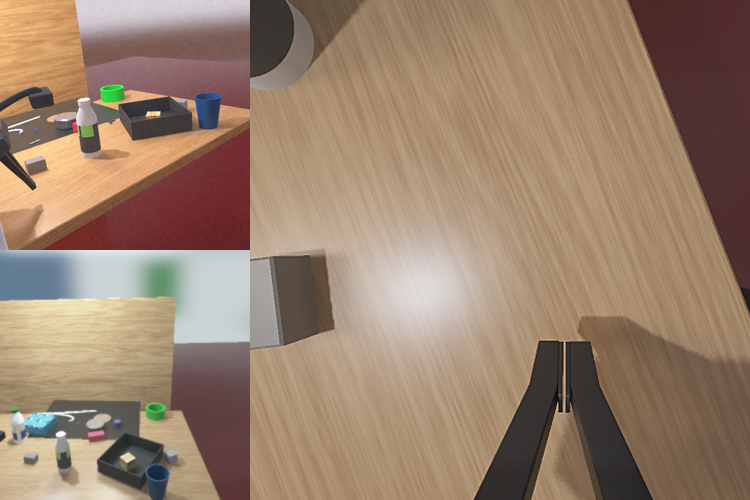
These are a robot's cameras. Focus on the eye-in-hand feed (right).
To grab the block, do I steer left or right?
left
